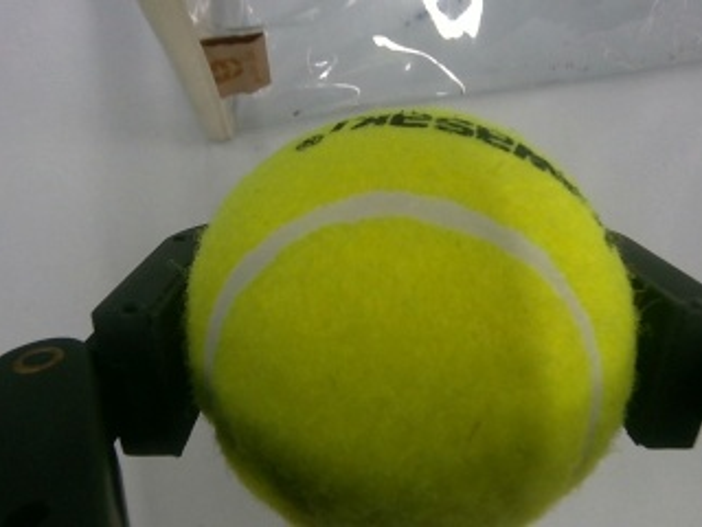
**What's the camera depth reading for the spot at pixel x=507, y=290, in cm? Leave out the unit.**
5.8

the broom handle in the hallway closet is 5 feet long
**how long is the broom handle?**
5 feet

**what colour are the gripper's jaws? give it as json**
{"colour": "black"}

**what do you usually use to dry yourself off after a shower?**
a towel

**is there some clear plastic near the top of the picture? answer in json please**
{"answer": "yes"}

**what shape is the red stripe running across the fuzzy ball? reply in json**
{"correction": "the stripe is white, not red", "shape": "curved arc"}

